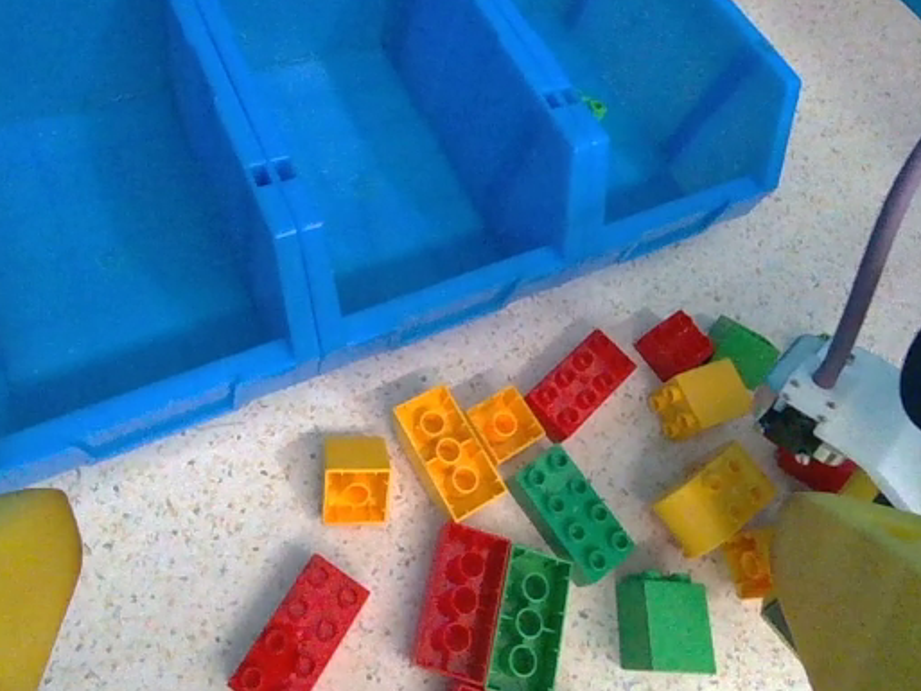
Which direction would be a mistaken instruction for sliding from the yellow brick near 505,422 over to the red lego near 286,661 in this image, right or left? right
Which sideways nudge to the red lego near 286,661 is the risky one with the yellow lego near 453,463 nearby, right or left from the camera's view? right
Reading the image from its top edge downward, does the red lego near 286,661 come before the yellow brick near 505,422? no
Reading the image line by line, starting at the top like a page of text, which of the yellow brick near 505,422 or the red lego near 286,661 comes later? the red lego
